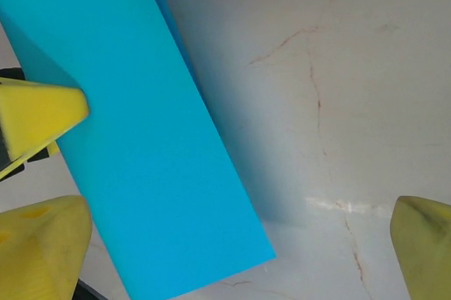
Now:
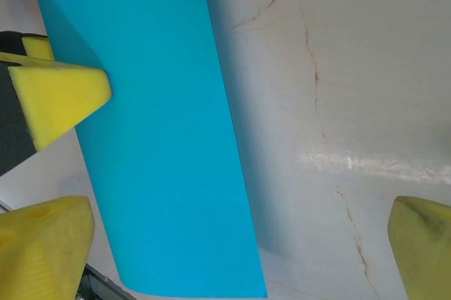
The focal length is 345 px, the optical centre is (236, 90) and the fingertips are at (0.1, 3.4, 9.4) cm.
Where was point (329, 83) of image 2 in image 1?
[330, 110]
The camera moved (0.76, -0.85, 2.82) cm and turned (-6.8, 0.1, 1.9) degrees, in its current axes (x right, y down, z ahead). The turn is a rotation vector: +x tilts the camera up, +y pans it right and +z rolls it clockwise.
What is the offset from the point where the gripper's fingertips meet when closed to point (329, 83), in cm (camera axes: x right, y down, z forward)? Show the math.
Same point in image 1: (330, 110)
Lens distortion: small
With the camera's turn undone = (330, 110) rotated by (6.8, -0.1, -1.9) degrees = (329, 66)
Shift in y = 66 - 83 = -17 px
Pixels from centre = 66 - 90 = -24 px
Depth = (focal length * move down - pixels from centre * move ahead) / shift = (345 * (-0.85) - (-24) * 2.82) / (-17) = (-293.25 - (-67.68)) / (-17) = -225.57 / (-17) = 13.3 cm
Right of the camera = (x - centre x) * depth / focal length = (329 - 236) * 13.3 / 345 = 3.6 cm
Down from the camera = (y - centre y) * depth / focal length = (83 - 90) * 13.3 / 345 = -0.3 cm
From the fingertips = (right, down, depth) - fingertips = (3.6, -0.3, 13.3) - (0.1, 3.4, 9.4) = (3.5, -3.7, 3.9) cm
Between the fingers? no
